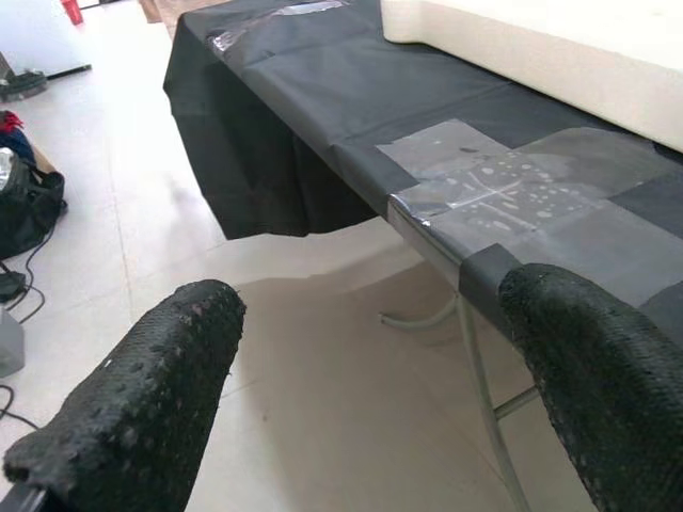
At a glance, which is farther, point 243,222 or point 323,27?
point 243,222

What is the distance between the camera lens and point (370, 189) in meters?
0.228

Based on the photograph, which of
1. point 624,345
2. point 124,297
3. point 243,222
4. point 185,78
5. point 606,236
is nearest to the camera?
point 624,345

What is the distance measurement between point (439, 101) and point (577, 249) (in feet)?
0.509

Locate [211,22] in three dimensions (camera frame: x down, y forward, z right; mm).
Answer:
(-297, 523, -165)

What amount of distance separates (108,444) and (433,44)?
0.370 meters

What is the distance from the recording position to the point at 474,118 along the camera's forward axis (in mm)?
255

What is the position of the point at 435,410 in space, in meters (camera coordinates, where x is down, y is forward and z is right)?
(0.289, 0.816, 0.177)

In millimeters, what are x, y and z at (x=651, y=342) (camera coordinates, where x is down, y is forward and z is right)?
(13, 64, 47)

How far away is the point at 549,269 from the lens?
0.092m

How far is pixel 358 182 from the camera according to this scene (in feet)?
0.794

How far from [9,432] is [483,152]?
1113mm

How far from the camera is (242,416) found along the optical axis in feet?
2.794

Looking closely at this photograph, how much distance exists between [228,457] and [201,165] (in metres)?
0.547

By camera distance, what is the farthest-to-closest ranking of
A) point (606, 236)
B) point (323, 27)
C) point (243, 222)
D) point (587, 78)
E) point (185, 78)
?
point (243, 222)
point (185, 78)
point (323, 27)
point (587, 78)
point (606, 236)

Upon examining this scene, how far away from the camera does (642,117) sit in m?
0.216

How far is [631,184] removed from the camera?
0.190 m

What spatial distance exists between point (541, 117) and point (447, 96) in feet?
0.213

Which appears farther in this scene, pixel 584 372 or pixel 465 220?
pixel 465 220

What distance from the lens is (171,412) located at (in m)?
0.064

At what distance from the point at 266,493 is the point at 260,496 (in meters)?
0.010

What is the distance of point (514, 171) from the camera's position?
21.0 centimetres

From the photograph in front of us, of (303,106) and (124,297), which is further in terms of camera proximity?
(124,297)
